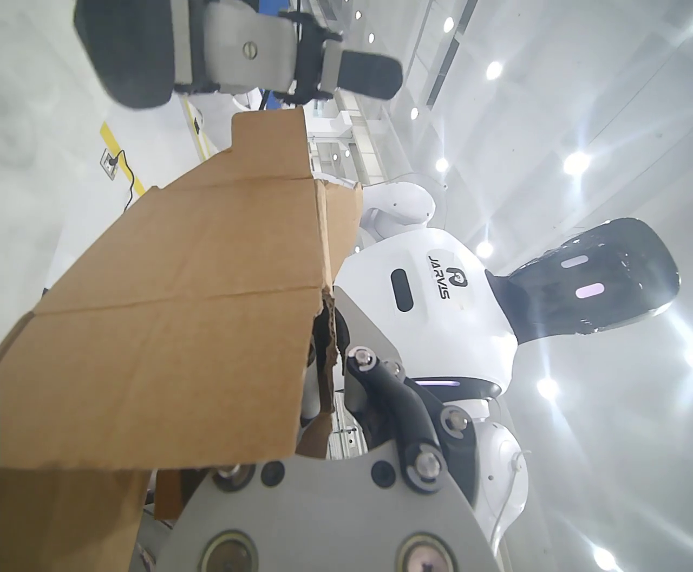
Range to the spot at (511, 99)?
344.7 centimeters
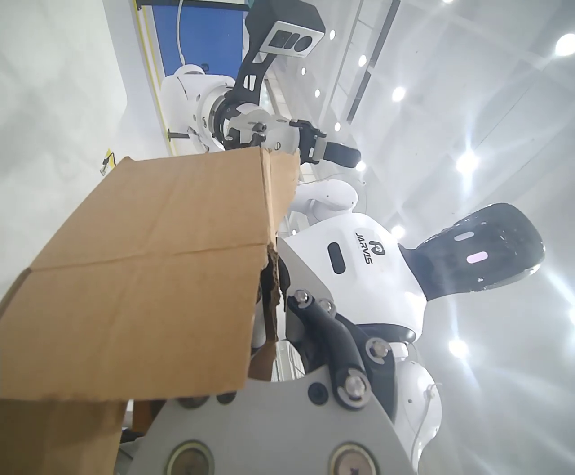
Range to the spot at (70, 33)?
29.1 centimeters
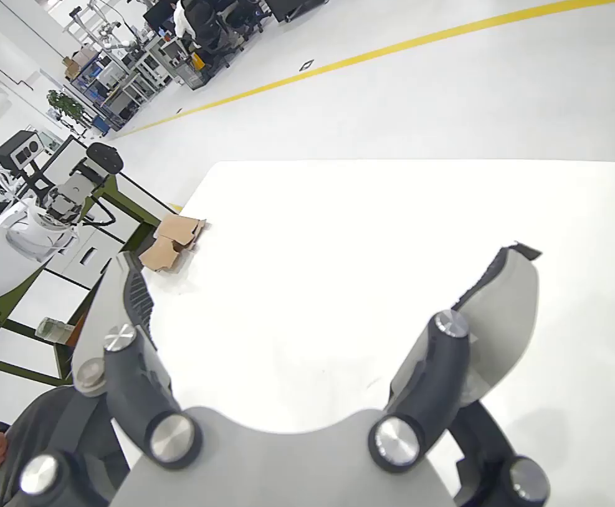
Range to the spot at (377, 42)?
193.8 centimeters
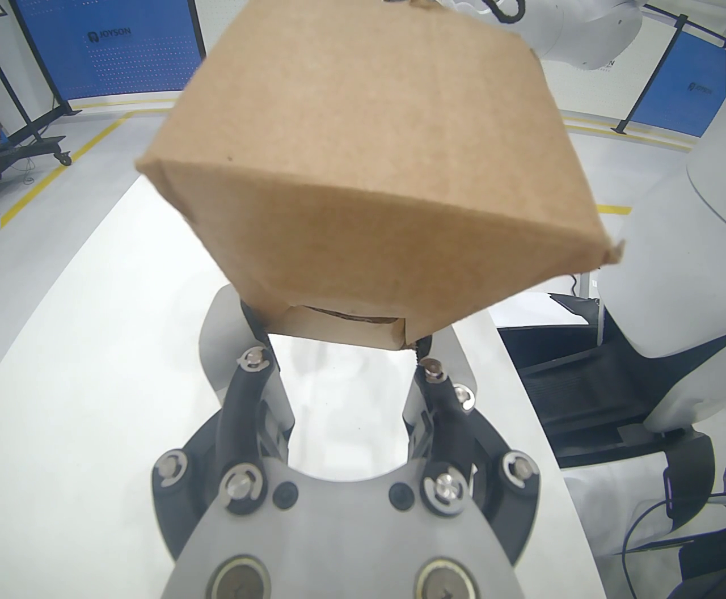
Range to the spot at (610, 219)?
167.8 centimeters
